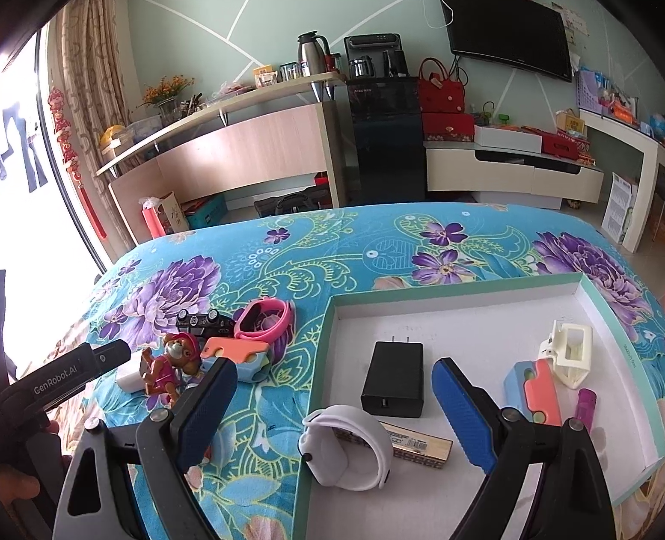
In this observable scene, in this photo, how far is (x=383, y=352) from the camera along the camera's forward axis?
0.600 feet

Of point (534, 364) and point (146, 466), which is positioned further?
point (534, 364)

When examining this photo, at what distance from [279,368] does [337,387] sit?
0.06m

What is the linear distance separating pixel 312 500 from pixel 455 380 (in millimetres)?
130

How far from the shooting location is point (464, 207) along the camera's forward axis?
0.38 metres

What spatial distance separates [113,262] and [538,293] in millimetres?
1828

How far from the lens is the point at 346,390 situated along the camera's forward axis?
0.19 meters

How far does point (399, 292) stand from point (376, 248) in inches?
4.44

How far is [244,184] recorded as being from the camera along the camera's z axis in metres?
1.49

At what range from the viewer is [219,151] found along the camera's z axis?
135.0cm

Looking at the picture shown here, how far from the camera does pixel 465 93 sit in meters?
1.14

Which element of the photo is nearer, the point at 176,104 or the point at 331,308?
the point at 331,308

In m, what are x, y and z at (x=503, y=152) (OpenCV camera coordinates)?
(0.879, -0.627, 1.056)

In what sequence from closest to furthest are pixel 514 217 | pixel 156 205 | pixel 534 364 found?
pixel 534 364, pixel 514 217, pixel 156 205

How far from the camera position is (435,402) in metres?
0.17

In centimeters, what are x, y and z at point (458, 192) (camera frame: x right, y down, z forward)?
(71.1, -45.0, 131.9)

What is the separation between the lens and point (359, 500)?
0.12 metres
